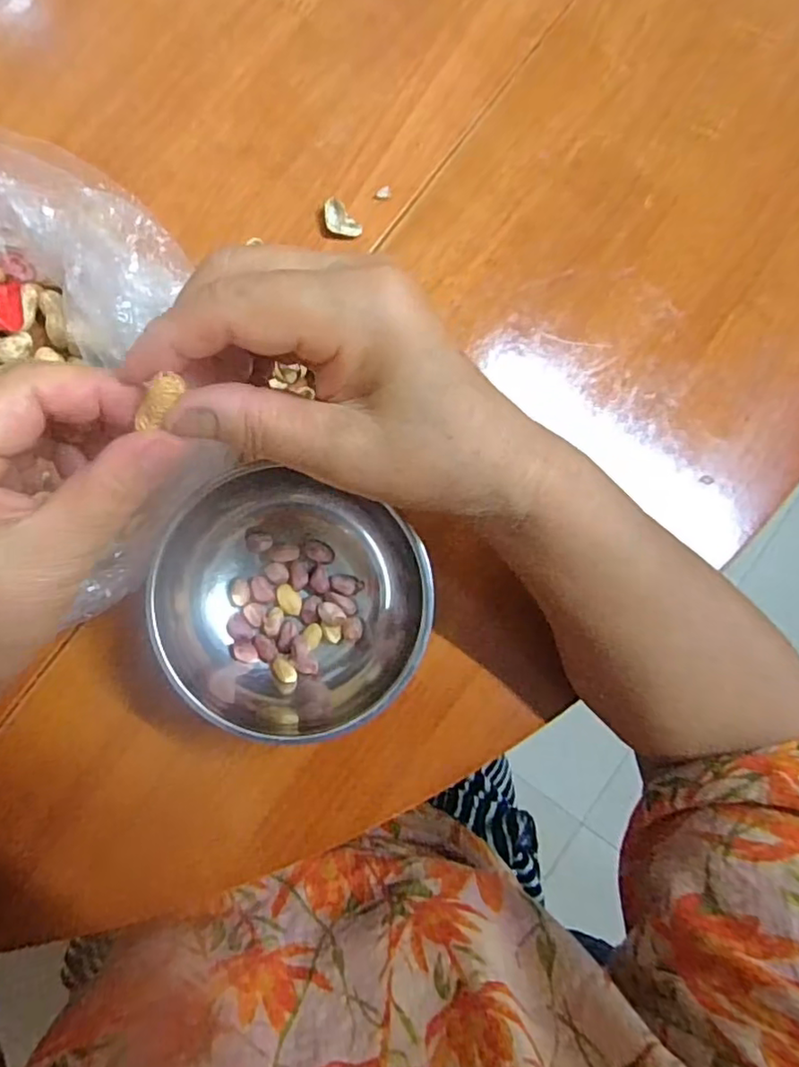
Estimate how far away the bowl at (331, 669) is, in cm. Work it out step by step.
Opposite edges: (142, 600), (435, 600)
Physical span: about 13.4 cm
Span in the image = 435 - 142 = 293 px
Focal length: about 620 px
Depth = focal length * physical span / span in the image = 620 * 13.4 / 293 = 28.4 cm
